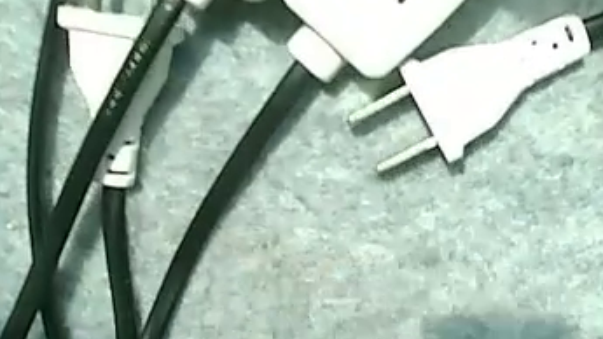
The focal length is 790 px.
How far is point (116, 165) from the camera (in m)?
0.180
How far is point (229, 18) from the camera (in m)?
0.172
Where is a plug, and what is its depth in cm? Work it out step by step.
Location: (485, 88)
Edge pixels: (444, 51), (500, 120)
Apparent size = √((500 - 444)² + (120 - 51)²) = 89 px
Physical size ≈ 2.0 cm
Depth = focal length × physical size / apparent size = 790 × 2.0 / 89 = 17.8 cm
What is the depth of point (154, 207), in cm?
18.4
